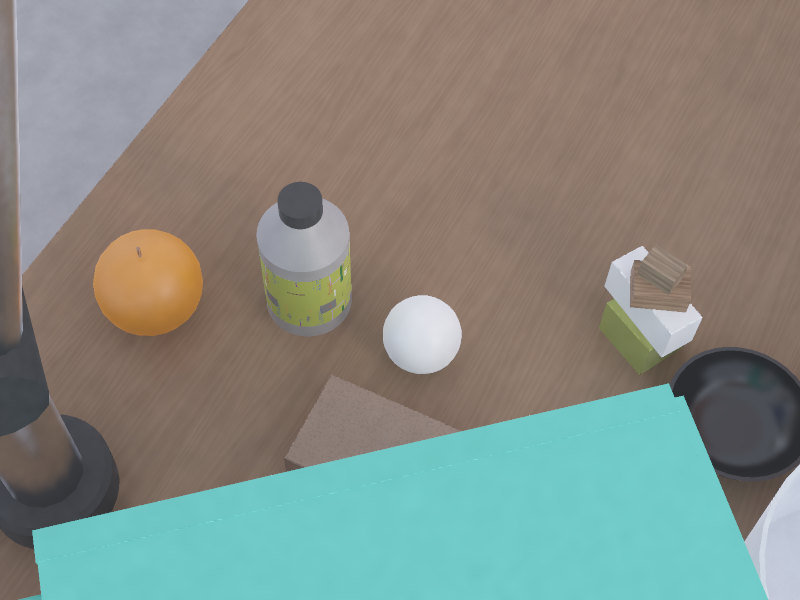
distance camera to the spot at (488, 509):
0.405 m
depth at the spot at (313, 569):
0.394 m
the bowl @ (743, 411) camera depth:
0.879 m
